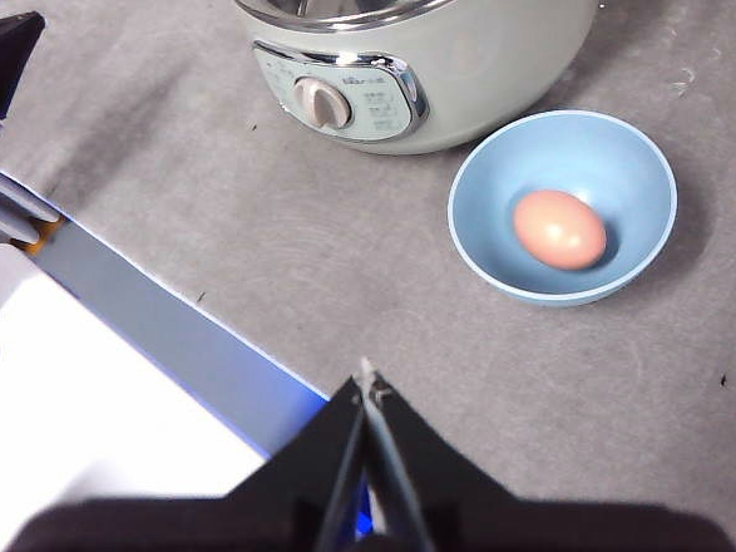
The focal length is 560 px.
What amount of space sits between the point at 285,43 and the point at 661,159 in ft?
0.74

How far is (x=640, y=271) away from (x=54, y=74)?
0.62m

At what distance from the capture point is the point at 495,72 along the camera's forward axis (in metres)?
0.34

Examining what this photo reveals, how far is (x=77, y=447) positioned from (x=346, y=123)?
0.31m

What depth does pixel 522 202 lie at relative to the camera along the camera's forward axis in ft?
1.15

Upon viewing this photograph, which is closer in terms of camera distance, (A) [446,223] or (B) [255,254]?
(A) [446,223]

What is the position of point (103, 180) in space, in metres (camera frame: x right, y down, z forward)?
(-0.245, -0.089, 0.526)

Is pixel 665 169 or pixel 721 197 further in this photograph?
pixel 721 197

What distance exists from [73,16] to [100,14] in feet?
0.14

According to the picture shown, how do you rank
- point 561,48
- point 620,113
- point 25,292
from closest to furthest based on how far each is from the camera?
point 561,48
point 620,113
point 25,292

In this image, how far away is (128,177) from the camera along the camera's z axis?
51.8 centimetres

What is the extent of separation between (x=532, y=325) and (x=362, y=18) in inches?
8.05

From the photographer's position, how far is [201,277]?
0.45 metres

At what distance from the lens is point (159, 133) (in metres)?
0.53

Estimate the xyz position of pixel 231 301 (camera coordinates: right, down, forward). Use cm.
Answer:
(-10.3, 2.0, 42.8)

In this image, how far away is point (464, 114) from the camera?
1.192 feet

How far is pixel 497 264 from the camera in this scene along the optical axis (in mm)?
350

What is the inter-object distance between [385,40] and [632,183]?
0.545 feet

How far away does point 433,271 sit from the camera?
38.7 centimetres

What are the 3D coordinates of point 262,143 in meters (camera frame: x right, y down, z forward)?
(-0.090, -0.113, 0.484)

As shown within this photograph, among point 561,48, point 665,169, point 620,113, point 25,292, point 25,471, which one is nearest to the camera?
point 665,169

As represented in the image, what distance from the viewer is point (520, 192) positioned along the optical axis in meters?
0.37

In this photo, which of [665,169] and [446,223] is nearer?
[665,169]
